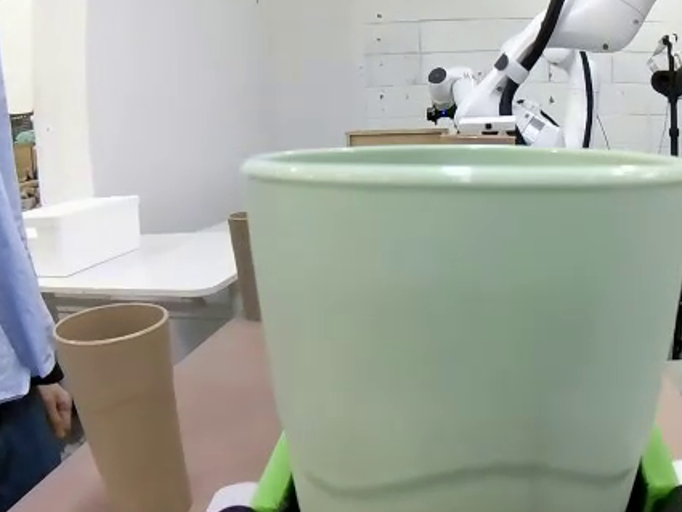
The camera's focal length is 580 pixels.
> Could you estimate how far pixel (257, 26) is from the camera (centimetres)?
Pixel (257, 26) sits about 342cm away.
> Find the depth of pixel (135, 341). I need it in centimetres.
I'd estimate 37cm.
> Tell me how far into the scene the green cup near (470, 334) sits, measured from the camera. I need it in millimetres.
Depth: 69mm.
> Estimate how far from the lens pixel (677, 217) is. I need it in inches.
Looks like 3in.
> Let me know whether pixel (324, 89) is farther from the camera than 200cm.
Yes.
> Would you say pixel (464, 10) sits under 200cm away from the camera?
No.
